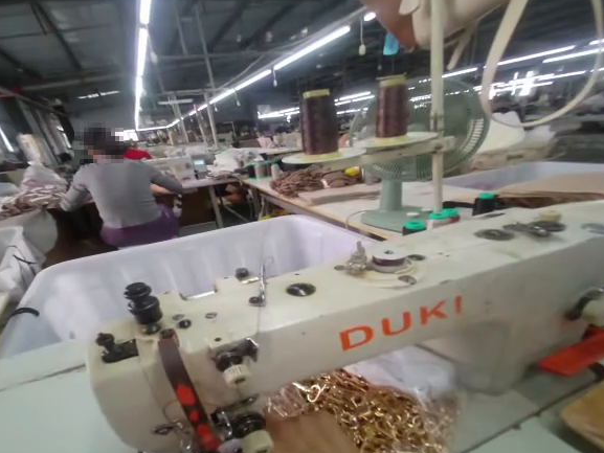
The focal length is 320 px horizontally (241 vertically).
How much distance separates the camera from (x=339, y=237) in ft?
3.84

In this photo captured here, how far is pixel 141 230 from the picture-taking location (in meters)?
1.68

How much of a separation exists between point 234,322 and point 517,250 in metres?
0.24

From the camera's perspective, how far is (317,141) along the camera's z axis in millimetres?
497

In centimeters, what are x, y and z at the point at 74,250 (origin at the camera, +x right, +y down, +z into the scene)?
(-150.4, 20.8, 193.8)

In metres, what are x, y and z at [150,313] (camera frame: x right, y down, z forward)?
(-0.099, 0.076, 0.195)

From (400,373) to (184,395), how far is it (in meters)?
0.26

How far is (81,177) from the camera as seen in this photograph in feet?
4.96

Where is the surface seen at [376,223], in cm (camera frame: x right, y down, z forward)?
(22.7, -0.8, 106.8)

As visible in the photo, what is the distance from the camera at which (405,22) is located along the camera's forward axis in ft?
1.89

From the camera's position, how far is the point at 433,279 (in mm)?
250

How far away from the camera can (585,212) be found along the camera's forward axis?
375 mm

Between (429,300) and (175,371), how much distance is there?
0.18m

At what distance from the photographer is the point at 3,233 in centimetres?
135.5

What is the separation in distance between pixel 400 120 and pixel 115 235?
1649mm

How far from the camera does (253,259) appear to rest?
1.27 metres
